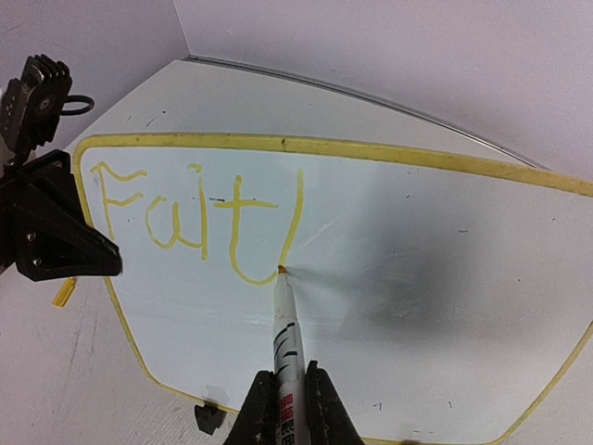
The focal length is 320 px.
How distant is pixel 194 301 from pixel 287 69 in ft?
1.727

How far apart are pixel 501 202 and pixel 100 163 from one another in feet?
0.622

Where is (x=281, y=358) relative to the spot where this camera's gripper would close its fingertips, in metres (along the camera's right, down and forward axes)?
(-0.005, -0.009, 0.001)

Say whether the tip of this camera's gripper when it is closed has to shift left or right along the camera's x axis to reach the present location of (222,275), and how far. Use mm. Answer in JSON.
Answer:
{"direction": "left", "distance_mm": 37}

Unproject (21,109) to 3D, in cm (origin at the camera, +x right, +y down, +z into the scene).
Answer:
(-14.5, -6.1, 12.2)

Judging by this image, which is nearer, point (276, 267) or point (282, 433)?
point (282, 433)

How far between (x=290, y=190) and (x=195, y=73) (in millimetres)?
581

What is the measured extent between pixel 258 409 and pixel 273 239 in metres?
0.083

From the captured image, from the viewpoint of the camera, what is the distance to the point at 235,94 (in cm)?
51.9

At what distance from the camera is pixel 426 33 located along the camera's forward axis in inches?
14.28

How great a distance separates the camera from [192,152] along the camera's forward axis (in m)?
0.131

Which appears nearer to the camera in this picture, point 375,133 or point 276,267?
point 276,267

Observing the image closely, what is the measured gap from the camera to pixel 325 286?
14.6 centimetres

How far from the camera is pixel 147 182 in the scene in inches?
5.70

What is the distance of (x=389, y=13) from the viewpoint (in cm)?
37.2

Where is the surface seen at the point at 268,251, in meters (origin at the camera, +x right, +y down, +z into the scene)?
(-0.010, 0.013, 0.145)

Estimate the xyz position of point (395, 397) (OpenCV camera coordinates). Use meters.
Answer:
(0.066, 0.109, 0.172)

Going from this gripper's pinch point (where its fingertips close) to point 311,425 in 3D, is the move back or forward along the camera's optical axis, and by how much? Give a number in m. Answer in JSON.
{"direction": "back", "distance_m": 0.029}

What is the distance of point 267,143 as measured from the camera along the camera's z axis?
12.0cm

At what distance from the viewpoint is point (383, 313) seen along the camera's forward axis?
0.474ft

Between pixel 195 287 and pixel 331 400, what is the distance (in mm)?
118

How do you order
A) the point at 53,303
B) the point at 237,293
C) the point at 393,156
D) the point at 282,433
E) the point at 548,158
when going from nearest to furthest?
the point at 282,433, the point at 393,156, the point at 237,293, the point at 53,303, the point at 548,158

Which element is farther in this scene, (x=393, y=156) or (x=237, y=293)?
(x=237, y=293)

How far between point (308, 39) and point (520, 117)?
36.6 cm

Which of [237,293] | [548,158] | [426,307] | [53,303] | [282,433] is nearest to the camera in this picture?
[282,433]

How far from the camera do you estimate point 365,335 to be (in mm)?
154

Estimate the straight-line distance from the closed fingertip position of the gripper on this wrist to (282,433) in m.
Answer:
0.028
